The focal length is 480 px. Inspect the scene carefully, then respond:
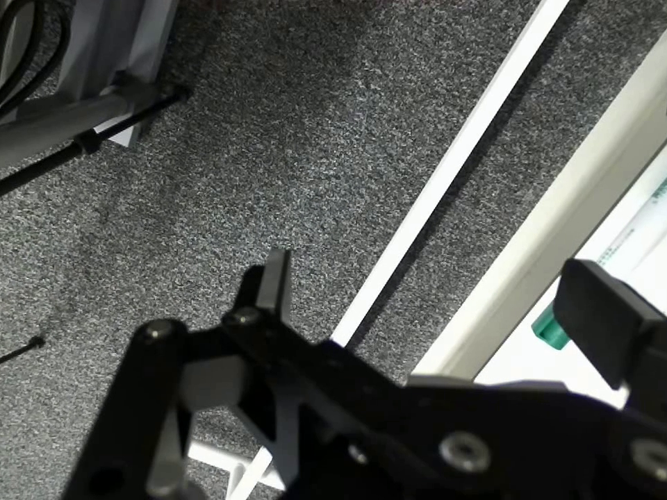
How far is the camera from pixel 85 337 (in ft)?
3.482

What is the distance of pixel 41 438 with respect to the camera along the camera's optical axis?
1.177 meters

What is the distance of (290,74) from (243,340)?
0.819 m

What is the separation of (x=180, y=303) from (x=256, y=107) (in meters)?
0.458

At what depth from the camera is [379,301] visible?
105.2 cm

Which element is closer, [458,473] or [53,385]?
[458,473]

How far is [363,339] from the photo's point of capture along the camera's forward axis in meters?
1.091

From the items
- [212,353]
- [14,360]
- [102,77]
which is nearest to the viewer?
[212,353]

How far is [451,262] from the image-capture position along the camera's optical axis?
3.352ft

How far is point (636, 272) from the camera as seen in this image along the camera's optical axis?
0.291 meters

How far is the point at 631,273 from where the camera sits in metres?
0.271

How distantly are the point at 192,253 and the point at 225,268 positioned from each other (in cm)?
7.7

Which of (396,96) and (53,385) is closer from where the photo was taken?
(396,96)

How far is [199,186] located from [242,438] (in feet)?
2.156

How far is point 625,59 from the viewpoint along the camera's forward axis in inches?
34.57

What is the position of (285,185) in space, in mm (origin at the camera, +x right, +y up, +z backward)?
(-95, 127, -937)

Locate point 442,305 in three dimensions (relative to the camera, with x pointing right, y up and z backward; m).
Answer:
(0.237, -0.123, -1.063)
